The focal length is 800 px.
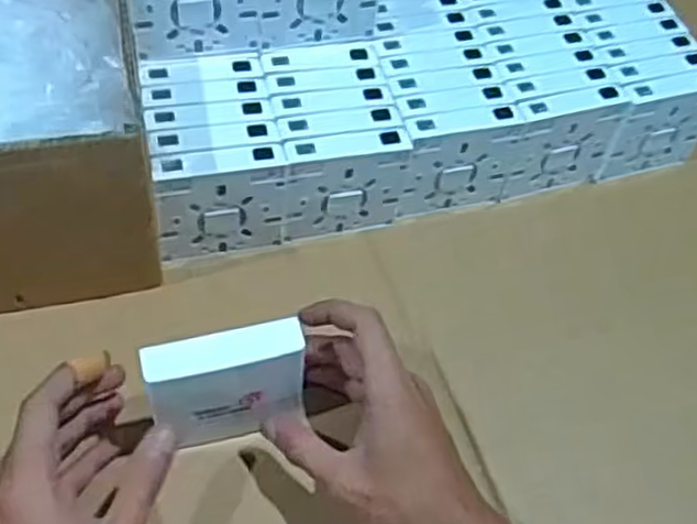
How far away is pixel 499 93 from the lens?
570 mm

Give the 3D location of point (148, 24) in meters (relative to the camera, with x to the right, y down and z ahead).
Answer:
(-0.133, -0.158, 0.524)

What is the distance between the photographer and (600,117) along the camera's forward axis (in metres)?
0.584

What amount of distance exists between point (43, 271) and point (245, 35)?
211 mm

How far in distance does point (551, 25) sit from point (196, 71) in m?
0.281

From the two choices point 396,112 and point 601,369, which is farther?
point 601,369

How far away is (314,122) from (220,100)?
0.066 meters

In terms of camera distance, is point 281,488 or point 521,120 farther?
point 521,120

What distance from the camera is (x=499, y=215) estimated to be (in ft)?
2.060

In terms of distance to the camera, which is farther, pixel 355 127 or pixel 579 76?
pixel 579 76

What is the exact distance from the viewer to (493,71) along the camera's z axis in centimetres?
58.5

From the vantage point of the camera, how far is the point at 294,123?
531 millimetres

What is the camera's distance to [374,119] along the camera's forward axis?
0.543 meters

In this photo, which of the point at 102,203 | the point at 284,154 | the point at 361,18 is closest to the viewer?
the point at 102,203

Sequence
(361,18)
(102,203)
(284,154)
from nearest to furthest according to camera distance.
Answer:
(102,203) → (284,154) → (361,18)

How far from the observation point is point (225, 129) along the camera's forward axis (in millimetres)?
520

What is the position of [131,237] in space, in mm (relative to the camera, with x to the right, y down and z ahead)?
(-134, -15, 489)

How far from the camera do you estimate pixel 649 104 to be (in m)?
0.583

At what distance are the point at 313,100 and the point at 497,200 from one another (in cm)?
17.0

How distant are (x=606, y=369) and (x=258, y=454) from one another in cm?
29.1

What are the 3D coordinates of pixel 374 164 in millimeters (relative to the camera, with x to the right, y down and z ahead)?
(17, -66, 536)

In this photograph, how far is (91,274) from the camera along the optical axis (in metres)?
0.505

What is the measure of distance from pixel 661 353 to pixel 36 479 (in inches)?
17.50
